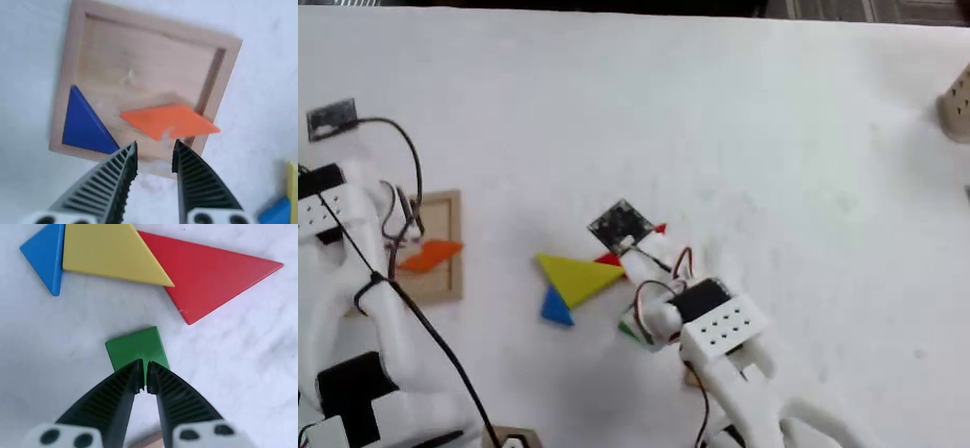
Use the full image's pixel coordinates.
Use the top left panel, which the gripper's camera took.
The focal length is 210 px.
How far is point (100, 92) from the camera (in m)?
0.16
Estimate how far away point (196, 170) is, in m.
0.10
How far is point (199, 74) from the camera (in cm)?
16.0
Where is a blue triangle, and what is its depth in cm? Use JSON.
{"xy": [83, 122], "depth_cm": 16.4}
